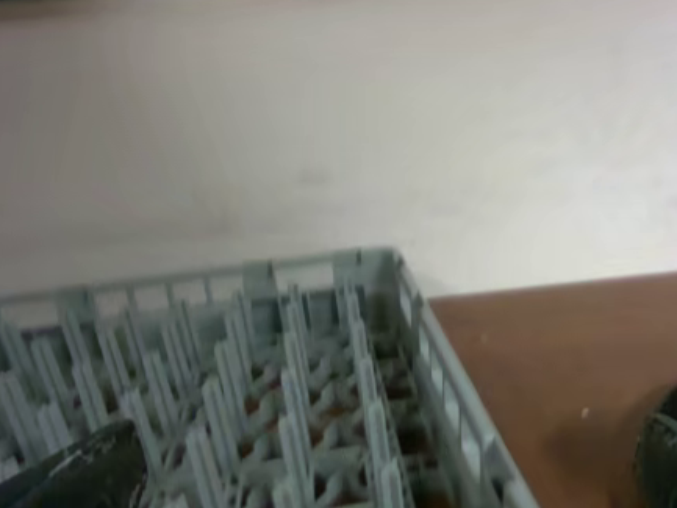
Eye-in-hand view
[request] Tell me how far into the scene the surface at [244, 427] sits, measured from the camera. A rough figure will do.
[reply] Roughly 43cm
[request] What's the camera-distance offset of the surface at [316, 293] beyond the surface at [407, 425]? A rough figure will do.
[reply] Roughly 16cm
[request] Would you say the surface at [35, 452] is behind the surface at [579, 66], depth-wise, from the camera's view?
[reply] No
